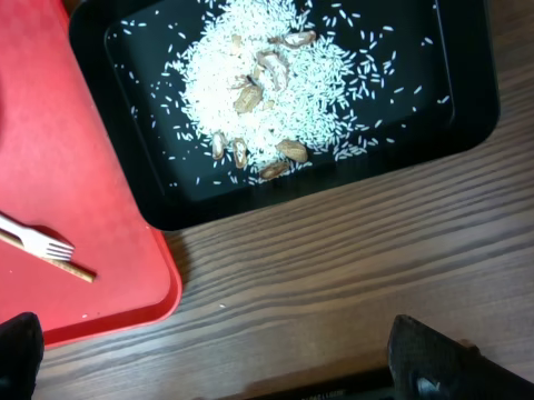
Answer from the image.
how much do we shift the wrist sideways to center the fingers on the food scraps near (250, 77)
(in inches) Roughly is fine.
right: 1 in
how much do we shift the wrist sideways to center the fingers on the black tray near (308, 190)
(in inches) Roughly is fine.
right: 3 in
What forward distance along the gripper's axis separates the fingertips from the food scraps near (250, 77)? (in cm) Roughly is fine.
23 cm
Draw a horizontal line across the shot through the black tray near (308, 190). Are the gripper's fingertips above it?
no
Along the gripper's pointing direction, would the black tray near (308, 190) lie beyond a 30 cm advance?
no
